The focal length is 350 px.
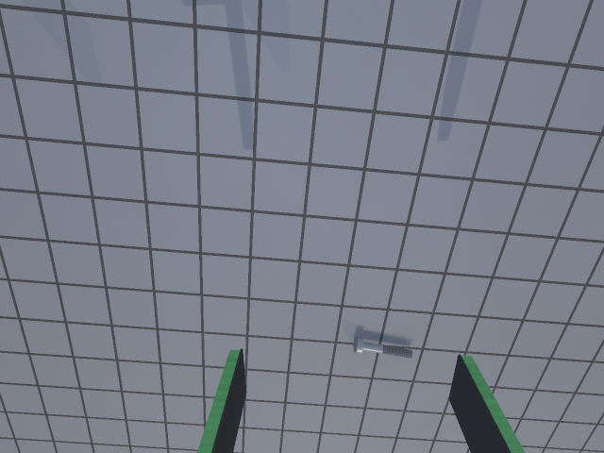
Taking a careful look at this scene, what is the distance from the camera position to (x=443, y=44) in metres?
0.121

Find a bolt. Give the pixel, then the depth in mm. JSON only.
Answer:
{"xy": [379, 348], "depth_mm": 167}

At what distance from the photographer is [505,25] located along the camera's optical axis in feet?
0.388

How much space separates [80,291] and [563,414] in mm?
258

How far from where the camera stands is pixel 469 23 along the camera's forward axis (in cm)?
11.8

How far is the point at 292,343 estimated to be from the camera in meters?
0.173

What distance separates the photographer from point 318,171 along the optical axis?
0.454 ft

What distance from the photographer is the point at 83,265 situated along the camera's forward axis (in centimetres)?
15.6

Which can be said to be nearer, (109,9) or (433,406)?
(109,9)

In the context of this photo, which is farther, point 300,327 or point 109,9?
point 300,327

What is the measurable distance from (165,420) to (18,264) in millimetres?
111

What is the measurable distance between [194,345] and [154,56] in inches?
5.09

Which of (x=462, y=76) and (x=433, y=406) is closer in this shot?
(x=462, y=76)

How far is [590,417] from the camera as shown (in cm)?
19.3

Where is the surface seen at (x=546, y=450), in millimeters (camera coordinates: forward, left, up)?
(203, -142, -130)

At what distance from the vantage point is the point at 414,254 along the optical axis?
0.501 ft

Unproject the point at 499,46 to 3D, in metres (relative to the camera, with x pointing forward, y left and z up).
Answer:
(0.121, -0.068, 0.062)

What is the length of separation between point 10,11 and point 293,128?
101mm
